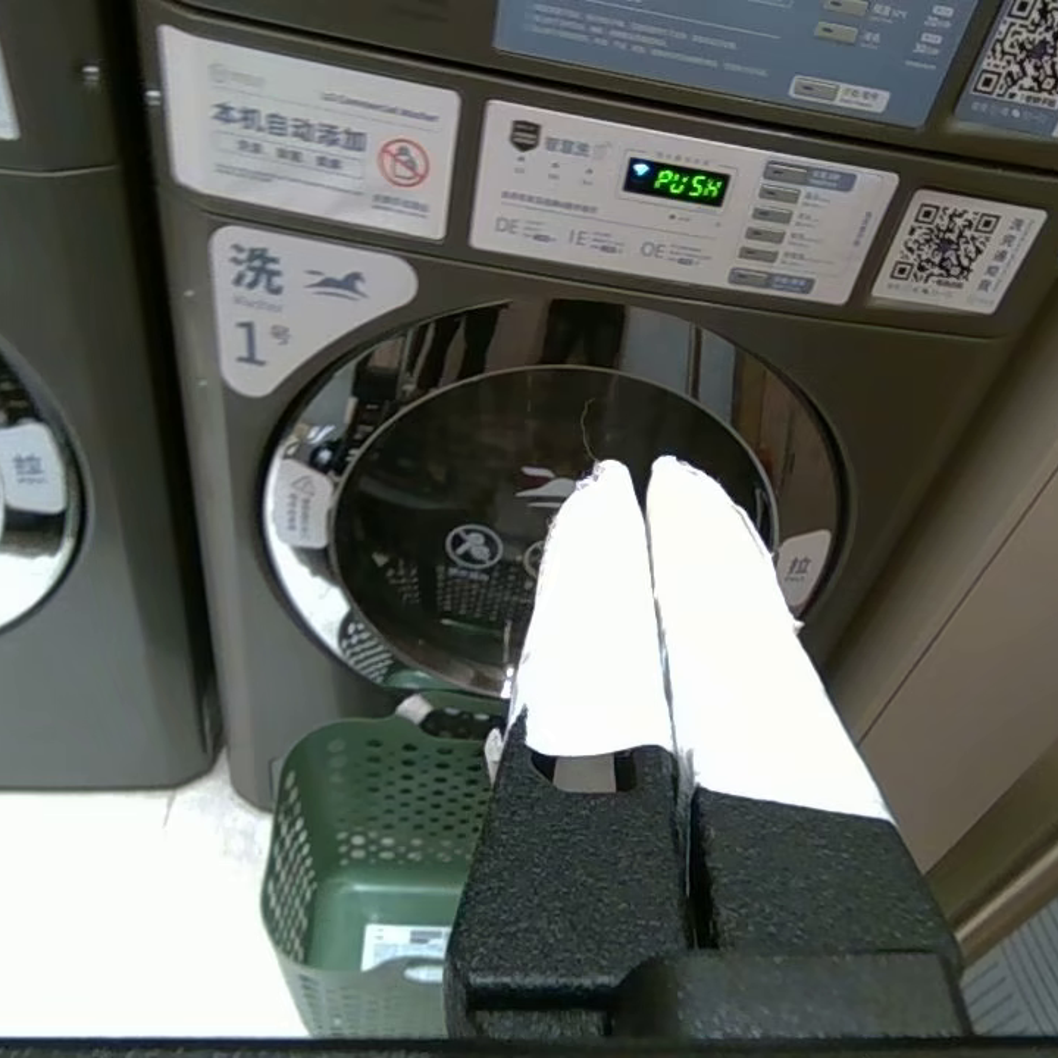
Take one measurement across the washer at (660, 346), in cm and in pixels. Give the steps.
True span ~ 68.8 cm
Edge pixels: (186, 404), (1041, 301)
Span in pixels = sqrt((1041 - 186)**2 + (404 - 301)**2) = 861 px
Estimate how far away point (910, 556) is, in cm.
98.0
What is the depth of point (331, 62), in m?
0.595
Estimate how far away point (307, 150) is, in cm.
63.5
